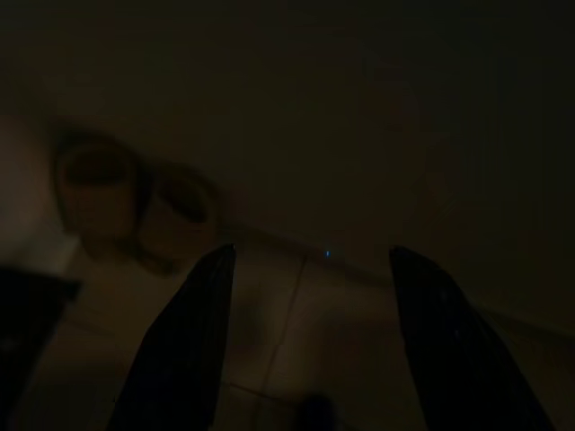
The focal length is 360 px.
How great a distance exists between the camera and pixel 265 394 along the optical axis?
610mm

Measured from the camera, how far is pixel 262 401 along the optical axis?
0.605 meters

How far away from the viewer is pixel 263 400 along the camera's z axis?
0.607m

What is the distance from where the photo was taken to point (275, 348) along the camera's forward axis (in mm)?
633

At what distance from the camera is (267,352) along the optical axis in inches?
24.80

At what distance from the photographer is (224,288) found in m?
0.094

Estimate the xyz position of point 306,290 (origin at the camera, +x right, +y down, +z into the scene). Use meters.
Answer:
(0.039, 0.136, 0.672)

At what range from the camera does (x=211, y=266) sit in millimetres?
95

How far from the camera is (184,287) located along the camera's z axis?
87 millimetres

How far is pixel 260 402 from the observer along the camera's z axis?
0.605 metres
